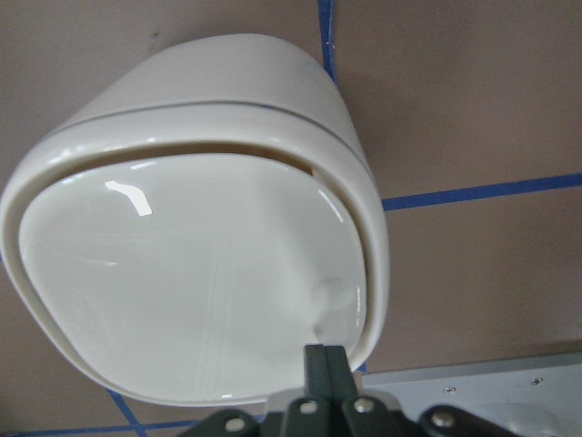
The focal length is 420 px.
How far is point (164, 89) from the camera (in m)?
0.140
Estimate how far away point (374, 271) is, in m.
0.144
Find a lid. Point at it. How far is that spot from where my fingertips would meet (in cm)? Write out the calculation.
Where the fingertips would meet: pixel (324, 373), depth ≈ 16.0 cm
Lid: pixel (186, 272), depth ≈ 13.7 cm
Ahead = object depth − fingertip depth = 13.7 − 16.0 = -2.3 cm
Right of the fingertips ≈ -4.7 cm
Down from the fingertips ≈ -4.1 cm
Total distance = √(ahead² + right² + down²) = √((-2.3)² + (-4.7)² + (-4.1)²) = 6.6 cm
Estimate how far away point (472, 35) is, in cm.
22.4
